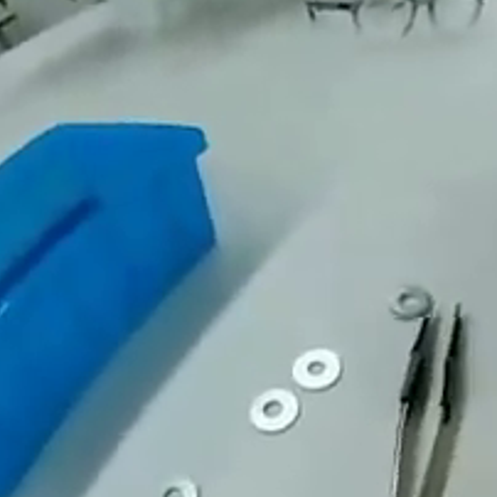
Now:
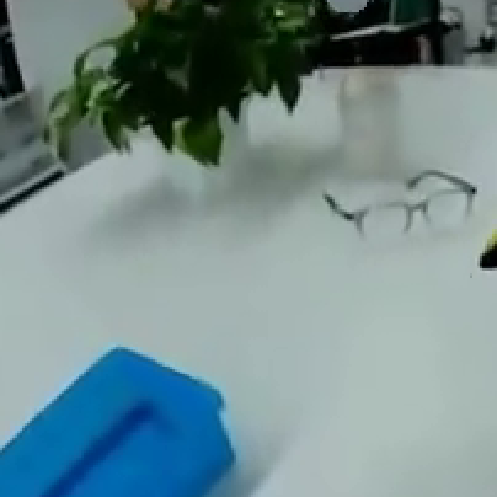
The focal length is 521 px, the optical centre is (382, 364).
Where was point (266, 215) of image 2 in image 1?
[234, 34]
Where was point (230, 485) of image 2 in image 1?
[213, 270]
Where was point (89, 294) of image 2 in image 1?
[25, 128]
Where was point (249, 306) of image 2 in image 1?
[223, 100]
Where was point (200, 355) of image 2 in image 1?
hidden
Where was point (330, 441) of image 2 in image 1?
[354, 211]
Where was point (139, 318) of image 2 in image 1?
hidden
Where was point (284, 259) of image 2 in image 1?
[261, 61]
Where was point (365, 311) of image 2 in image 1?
[372, 92]
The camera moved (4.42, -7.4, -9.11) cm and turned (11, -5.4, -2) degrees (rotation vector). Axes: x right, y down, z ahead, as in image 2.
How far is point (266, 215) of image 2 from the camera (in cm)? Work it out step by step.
Same point in image 1: (234, 34)
Lens distortion: too large to triangulate
Depth by eye ≈ 61.2 cm
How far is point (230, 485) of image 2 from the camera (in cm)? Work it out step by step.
Same point in image 1: (213, 270)
Lens distortion: too large to triangulate
Depth by eye ≈ 30.8 cm
